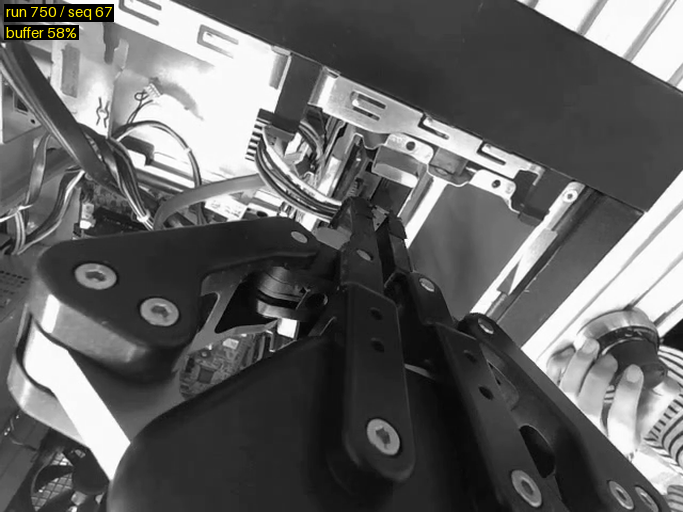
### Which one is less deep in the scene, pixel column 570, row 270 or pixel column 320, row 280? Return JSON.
{"value": "pixel column 320, row 280"}

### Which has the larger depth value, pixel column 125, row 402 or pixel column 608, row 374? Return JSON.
{"value": "pixel column 608, row 374"}

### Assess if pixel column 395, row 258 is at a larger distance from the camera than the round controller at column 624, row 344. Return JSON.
{"value": false}

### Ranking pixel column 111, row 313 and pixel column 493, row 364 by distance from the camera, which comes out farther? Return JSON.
{"value": "pixel column 493, row 364"}

